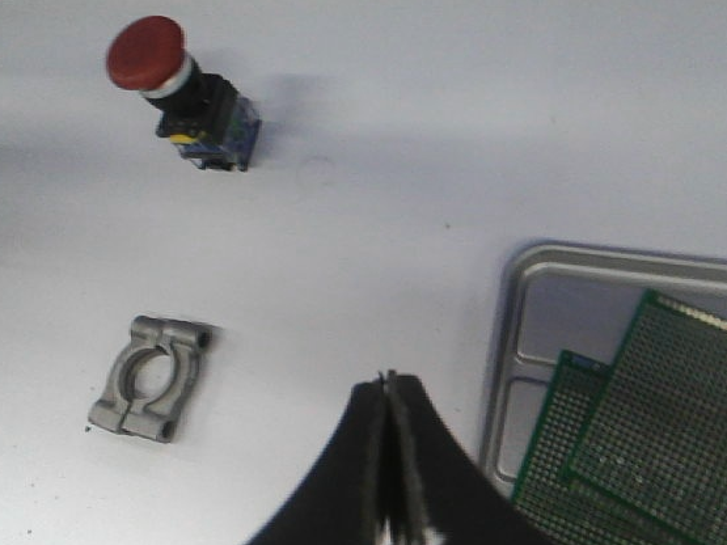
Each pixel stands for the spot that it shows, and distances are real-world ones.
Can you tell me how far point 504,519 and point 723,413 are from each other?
0.631 feet

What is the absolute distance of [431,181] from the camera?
302 millimetres

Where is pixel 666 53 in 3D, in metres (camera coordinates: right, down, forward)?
(0.137, -0.099, 0.288)

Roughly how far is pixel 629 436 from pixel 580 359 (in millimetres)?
32

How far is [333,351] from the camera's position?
0.284 m

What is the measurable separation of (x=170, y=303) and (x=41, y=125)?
17.0cm

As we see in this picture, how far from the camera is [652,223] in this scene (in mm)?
261

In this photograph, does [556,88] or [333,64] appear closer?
[556,88]

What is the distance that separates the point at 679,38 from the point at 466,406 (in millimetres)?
192

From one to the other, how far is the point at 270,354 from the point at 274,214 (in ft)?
0.236

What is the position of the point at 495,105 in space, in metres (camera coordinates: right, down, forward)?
(0.063, -0.080, 0.306)

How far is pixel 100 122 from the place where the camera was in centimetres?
38.7

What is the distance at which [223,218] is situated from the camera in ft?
1.085

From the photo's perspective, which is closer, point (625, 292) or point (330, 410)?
point (625, 292)

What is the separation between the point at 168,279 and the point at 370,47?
0.161 meters

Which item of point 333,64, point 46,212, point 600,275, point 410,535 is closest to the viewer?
point 410,535

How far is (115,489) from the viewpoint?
291 millimetres

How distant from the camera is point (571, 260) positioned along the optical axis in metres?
0.263

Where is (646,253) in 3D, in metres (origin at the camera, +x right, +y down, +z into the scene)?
(0.110, -0.007, 0.251)

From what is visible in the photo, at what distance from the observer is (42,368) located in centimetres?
32.9

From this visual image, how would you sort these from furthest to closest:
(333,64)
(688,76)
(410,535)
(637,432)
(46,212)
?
(46,212) > (333,64) > (688,76) > (637,432) > (410,535)

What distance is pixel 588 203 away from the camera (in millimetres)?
273

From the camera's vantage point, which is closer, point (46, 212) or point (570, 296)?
point (570, 296)
